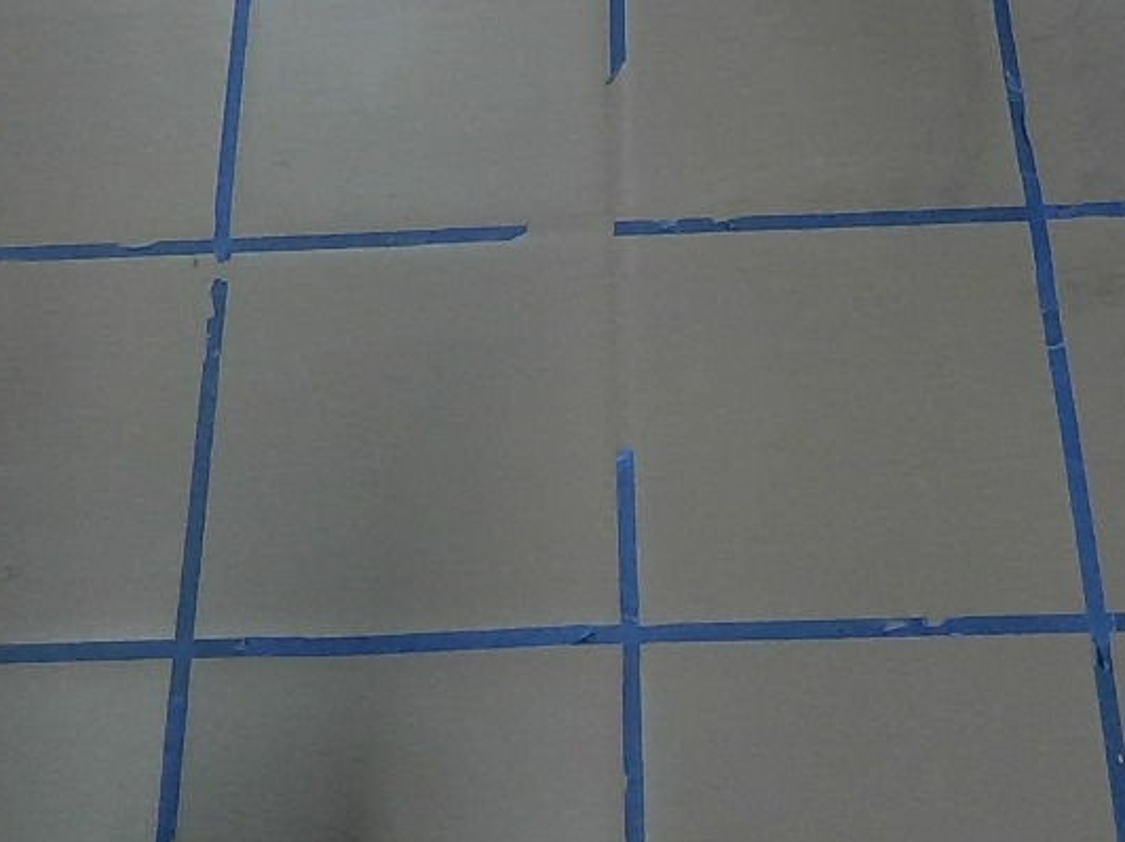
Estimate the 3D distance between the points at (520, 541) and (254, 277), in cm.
23.1
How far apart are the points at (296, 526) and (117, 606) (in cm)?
10.4
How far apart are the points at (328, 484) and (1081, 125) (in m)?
0.498
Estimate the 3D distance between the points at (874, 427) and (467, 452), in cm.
22.9
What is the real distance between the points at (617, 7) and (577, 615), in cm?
38.6
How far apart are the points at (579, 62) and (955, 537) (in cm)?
36.9
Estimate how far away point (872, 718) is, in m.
0.763
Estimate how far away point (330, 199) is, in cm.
90.3
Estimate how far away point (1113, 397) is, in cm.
82.8
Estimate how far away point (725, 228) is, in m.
0.877
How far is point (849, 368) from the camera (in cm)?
83.9
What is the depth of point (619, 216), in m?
0.887
